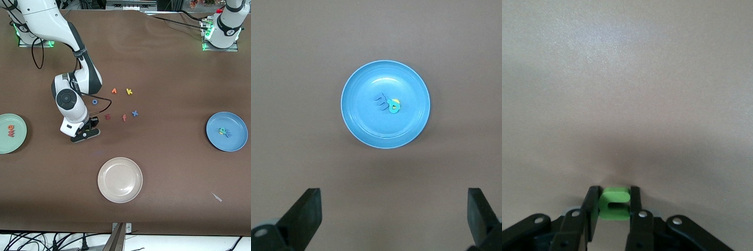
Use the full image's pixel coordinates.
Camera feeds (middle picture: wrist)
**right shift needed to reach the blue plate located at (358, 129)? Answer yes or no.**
no

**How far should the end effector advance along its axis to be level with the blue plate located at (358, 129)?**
15.5 in

